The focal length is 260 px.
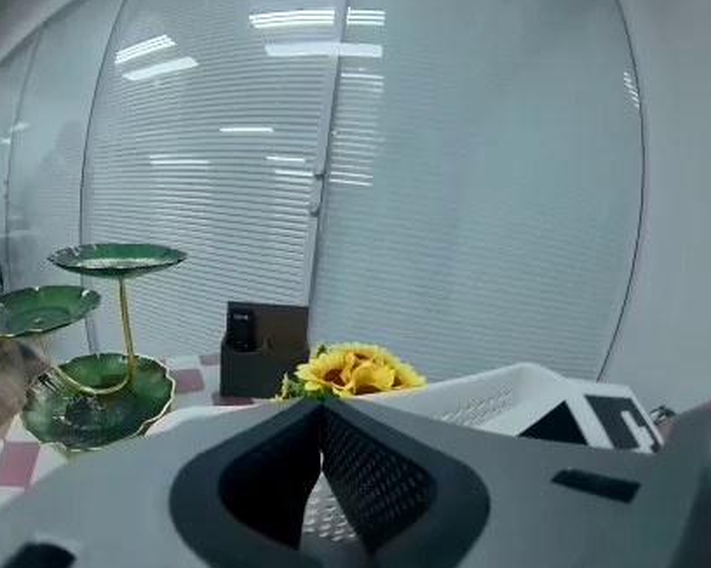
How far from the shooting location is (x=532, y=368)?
253 millimetres

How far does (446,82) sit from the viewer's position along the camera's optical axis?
62.9cm

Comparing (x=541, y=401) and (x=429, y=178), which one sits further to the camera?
(x=429, y=178)

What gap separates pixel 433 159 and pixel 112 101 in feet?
4.17

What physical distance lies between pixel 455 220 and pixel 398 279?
0.758ft

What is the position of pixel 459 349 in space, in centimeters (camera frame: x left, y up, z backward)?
(-31.8, -20.0, -78.4)

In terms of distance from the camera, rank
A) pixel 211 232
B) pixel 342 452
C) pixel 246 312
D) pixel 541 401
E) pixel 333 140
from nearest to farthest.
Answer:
pixel 342 452 → pixel 541 401 → pixel 246 312 → pixel 333 140 → pixel 211 232

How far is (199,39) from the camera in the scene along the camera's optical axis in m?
0.61

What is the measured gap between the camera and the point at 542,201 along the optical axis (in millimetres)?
684

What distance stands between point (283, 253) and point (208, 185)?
338 millimetres

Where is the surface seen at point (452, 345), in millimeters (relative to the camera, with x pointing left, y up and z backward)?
(-295, -188, -783)

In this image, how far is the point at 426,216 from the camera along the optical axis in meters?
0.71

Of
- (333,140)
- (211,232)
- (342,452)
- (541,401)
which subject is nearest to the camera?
(342,452)

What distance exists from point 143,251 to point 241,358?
0.23 m

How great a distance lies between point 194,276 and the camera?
784 millimetres

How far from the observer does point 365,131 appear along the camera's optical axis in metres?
0.67

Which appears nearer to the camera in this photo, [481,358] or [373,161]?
[373,161]

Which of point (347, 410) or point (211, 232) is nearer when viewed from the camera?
point (347, 410)

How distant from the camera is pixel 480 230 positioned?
711 mm

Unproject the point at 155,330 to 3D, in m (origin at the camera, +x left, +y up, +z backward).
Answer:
(0.768, -0.192, -0.841)

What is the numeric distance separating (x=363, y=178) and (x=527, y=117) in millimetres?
532

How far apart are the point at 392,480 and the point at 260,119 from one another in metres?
0.87

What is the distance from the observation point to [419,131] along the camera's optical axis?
2.176 ft
